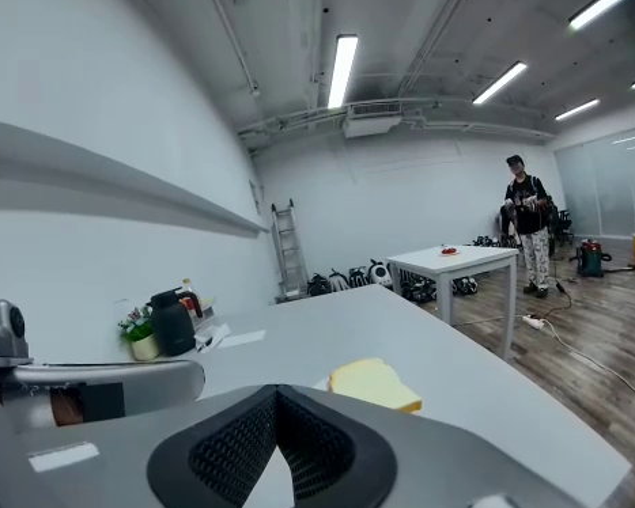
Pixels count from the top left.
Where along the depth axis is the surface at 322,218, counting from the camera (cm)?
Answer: 356.5 centimetres.
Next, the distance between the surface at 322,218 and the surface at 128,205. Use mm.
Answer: Somewhere around 3068 millimetres.
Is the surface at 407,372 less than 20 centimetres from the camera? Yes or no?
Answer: No
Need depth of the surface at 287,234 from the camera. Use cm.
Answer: Depth: 355.3 centimetres.
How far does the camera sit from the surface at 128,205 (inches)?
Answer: That's 25.7 inches.
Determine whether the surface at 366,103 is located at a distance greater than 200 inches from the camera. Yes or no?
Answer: No
